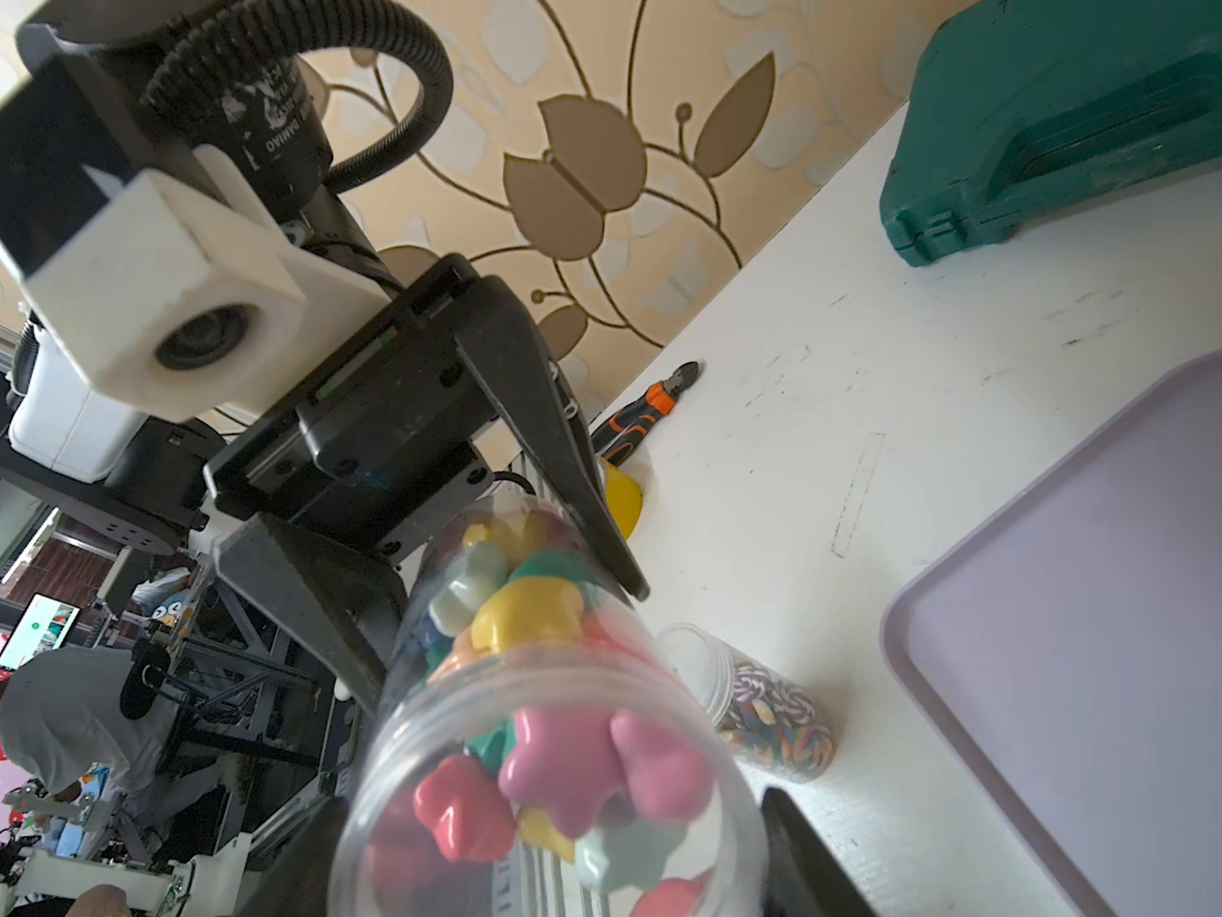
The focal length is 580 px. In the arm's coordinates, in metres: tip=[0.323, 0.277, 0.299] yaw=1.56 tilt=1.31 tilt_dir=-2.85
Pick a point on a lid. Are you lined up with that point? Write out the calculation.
Lid: at (711, 677)
Spot straight below the gripper: (537, 833)
Error right in the image ≈ -0.066 m (measured parallel to the ground, though from here the point appears right of the landing spot)
Error up in the image ≈ 0.106 m
Image right, in the arm's axes = (cos(yaw), sin(yaw)) = (cos(1.56), sin(1.56)) = (0.011, 1.000)
Image up, in the arm's axes = (-sin(yaw), cos(yaw)) = (-1.000, 0.011)
Move = error right × image right + error up × image up = -0.066 × (0.011, 1.000) + 0.106 × (-1.000, 0.011) = (-0.107, -0.065) m
Target = tip + move = (0.323, 0.277) + (-0.107, -0.065) = (0.216, 0.212) m
Length of the move = √((-0.107)² + (-0.065)²) = 0.125 m
Lined up (within 0.02 m)? 0.125 ≥ 0.02, so no
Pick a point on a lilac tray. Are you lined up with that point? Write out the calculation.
Lilac tray: at (1117, 646)
Spot straight below the gripper: (537, 833)
Error right in the image ≈ 0.078 m
Error up in the image ≈ 0.105 m
Image right, in the arm's axes = (cos(yaw), sin(yaw)) = (cos(1.56), sin(1.56)) = (0.011, 1.000)
Image up, in the arm's axes = (-sin(yaw), cos(yaw)) = (-1.000, 0.011)
Move = error right × image right + error up × image up = 0.078 × (0.011, 1.000) + 0.105 × (-1.000, 0.011) = (-0.104, 0.079) m
Target = tip + move = (0.323, 0.277) + (-0.104, 0.079) = (0.219, 0.356) m
Length of the move = √((-0.104)² + 0.079²) = 0.131 m
Lined up (within 0.02 m)? 0.131 ≥ 0.02, so no
